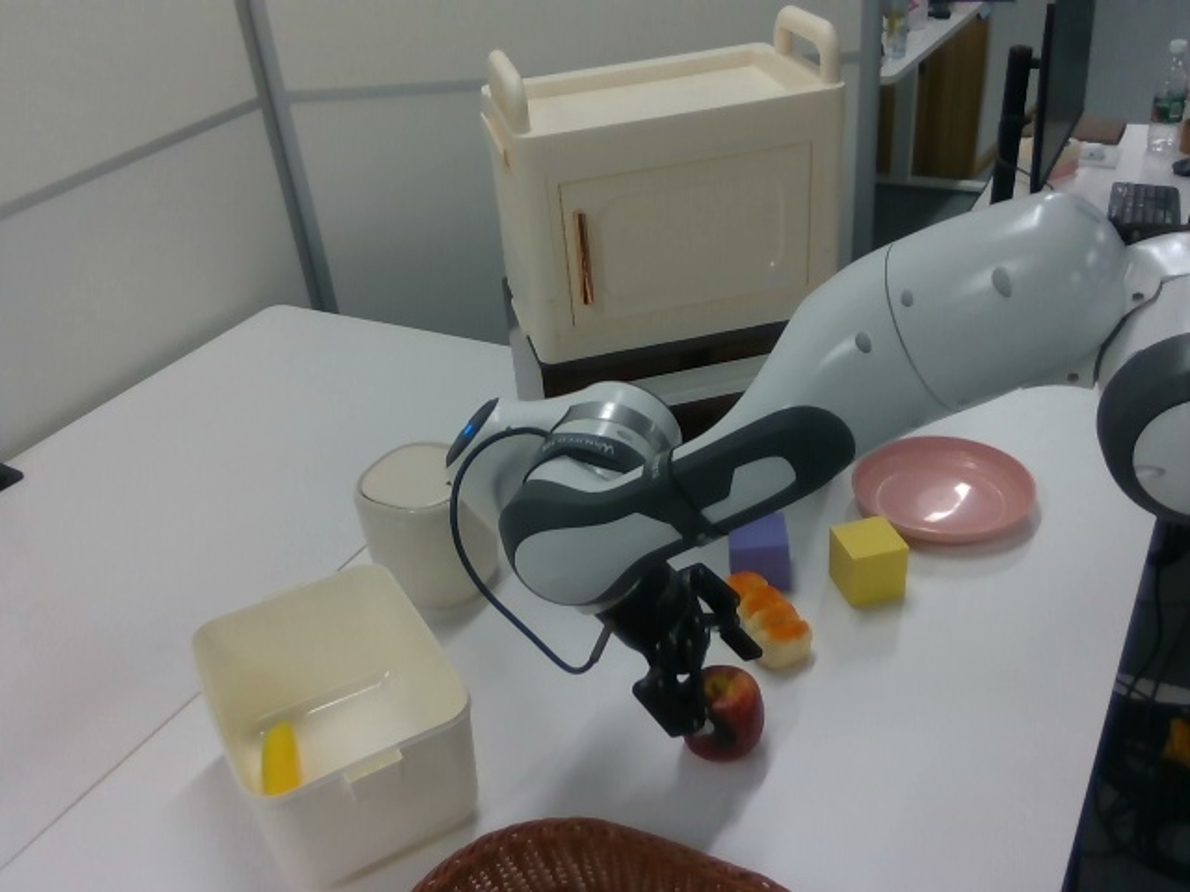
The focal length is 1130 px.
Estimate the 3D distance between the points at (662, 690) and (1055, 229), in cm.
47.4
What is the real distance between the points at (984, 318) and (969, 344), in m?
0.017
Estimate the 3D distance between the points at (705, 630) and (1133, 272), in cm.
47.5
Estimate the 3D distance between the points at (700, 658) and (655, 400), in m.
0.249
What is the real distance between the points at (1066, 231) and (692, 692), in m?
0.490
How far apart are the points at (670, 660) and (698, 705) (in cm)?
4.5
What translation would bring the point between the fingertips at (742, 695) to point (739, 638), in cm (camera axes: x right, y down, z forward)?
-0.1, -4.7, 1.8
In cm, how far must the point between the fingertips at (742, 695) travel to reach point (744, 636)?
5.1
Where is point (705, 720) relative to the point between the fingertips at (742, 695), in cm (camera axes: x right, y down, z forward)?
-3.8, 0.8, -5.3
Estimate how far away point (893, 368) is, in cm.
64.9
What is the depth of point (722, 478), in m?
0.685
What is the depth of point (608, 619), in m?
0.917
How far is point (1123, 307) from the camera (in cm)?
61.3
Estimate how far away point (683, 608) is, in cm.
91.8
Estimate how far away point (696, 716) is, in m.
0.930
